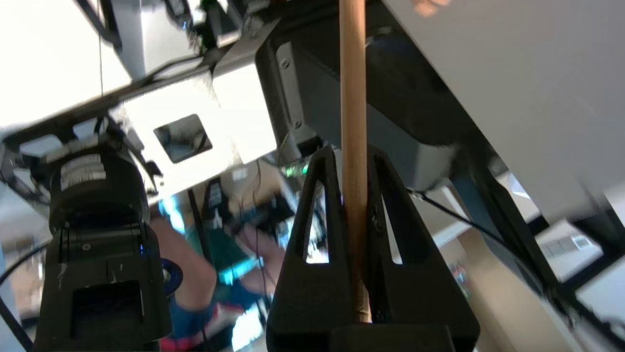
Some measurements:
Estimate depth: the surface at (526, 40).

Somewhere near 5.7 in.

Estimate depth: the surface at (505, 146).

Somewhere near 6.6 in.

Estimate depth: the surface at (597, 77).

Somewhere near 5.1 in.

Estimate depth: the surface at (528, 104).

Somewhere near 6.0 in.

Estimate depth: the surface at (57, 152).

Somewhere near 13.5 in.

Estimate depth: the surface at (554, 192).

Somewhere near 6.1 in.

